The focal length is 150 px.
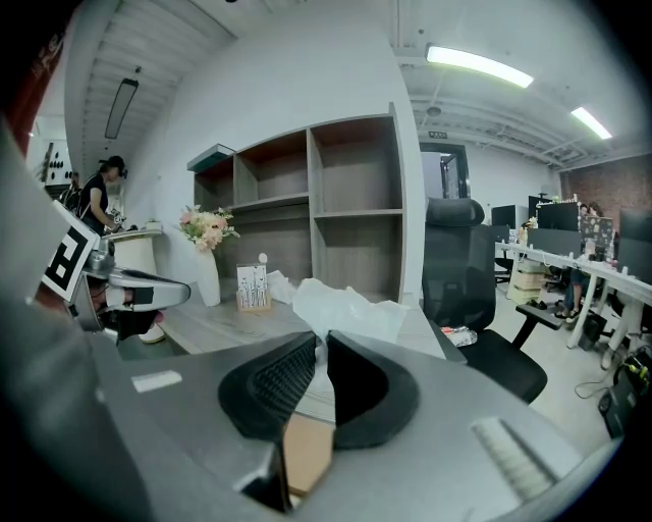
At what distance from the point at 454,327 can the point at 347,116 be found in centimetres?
105.2

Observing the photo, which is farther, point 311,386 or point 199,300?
point 199,300

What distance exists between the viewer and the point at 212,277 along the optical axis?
43.2cm

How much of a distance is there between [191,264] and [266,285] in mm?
877

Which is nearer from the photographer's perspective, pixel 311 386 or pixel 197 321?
pixel 311 386

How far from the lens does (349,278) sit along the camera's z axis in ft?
1.84

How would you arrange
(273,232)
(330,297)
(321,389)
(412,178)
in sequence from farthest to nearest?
1. (273,232)
2. (412,178)
3. (321,389)
4. (330,297)

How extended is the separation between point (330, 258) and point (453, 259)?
2.056 ft

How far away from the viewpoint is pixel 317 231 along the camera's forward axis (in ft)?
1.52

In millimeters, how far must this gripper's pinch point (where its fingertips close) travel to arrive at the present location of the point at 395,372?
65

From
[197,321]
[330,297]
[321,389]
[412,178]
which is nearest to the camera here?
[330,297]

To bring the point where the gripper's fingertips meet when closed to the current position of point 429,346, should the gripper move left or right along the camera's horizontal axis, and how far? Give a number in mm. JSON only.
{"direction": "right", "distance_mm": 218}

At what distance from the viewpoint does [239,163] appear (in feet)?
1.64

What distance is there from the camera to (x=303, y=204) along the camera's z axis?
1.805 feet

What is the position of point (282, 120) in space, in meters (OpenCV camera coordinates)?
(-0.172, -0.570, 0.513)

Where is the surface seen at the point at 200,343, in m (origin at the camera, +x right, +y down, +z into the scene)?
(-0.279, 0.195, 0.266)

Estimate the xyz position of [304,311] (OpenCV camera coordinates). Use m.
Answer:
(-0.015, 0.042, 0.115)

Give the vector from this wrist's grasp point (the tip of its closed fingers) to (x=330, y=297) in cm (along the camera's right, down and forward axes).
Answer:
(1.2, -2.1, 1.2)

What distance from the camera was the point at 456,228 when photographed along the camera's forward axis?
653mm

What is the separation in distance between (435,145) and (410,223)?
327.7cm

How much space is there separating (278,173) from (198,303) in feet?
1.91

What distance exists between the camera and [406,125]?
1.286 feet

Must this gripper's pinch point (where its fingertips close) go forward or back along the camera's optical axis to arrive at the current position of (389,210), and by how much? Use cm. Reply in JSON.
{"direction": "forward", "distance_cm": 26.2}

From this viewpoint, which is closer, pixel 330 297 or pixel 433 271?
pixel 330 297

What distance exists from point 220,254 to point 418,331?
3.024ft

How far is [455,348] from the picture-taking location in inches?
12.21

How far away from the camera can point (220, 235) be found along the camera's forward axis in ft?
1.26
